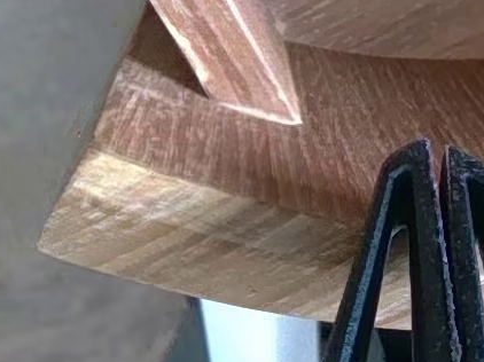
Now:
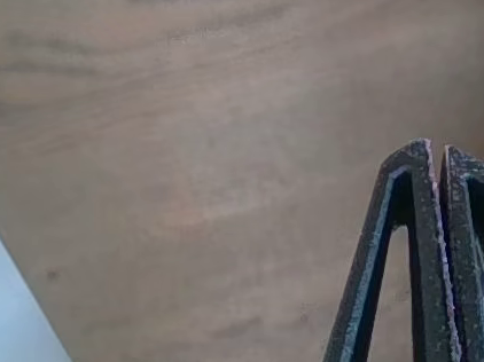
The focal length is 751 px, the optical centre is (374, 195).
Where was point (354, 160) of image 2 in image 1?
[85, 90]
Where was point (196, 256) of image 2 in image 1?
out of view
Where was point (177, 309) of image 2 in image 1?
out of view
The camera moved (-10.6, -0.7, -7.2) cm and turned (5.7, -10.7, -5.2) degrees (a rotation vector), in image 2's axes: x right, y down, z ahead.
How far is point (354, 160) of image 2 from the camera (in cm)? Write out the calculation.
Match in image 1: (85, 90)
Lens distortion: small
With the camera's turn undone = (85, 90) rotated by (-5.7, 10.7, 5.2) degrees = (245, 151)
Disparity in x = 245 - 354 = -109 px
Pixels from centre = 245 - 374 = -129 px
Depth = (focal length * move right - pixels from centre * move ahead) / disparity = (751 * (-10.6) - (-129) * (-7.2)) / (-109) = (-7960.6 - 928.8) / (-109) = -8889.4 / (-109) = 81.6 cm
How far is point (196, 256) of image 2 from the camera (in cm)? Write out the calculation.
Match in image 1: out of view, so can't triangulate
Estimated depth ~ 84.4 cm
